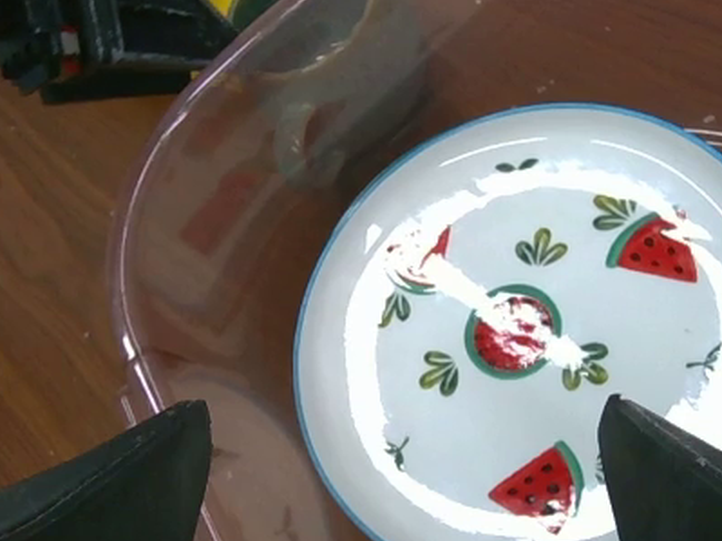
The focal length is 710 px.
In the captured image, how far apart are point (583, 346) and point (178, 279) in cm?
16.4

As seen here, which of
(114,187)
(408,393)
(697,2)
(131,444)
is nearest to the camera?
(131,444)

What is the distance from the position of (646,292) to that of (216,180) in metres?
0.18

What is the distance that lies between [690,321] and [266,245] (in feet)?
0.68

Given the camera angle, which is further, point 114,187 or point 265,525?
point 114,187

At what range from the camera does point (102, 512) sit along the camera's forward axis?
0.322 ft

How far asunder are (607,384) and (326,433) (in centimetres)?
11.8

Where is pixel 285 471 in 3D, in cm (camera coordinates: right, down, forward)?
(-3.0, 8.0, 28.1)

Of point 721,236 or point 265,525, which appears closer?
point 265,525

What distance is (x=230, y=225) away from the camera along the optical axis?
324 mm

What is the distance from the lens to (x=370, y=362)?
31.8cm

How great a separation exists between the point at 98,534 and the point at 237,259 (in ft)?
0.82

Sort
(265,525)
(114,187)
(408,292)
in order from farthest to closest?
(114,187) → (408,292) → (265,525)

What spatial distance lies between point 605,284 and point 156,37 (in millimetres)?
224

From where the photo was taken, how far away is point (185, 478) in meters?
0.13

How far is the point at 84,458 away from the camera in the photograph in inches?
4.30

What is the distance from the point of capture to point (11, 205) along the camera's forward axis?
21.88 inches

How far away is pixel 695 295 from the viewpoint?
0.866 feet

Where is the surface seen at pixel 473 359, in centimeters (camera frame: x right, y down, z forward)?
(4.7, 3.8, 29.7)

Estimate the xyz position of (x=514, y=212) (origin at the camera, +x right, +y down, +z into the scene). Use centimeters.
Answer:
(6.8, -2.5, 31.6)

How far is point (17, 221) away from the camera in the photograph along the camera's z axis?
0.55 metres

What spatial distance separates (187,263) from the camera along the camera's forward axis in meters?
0.30
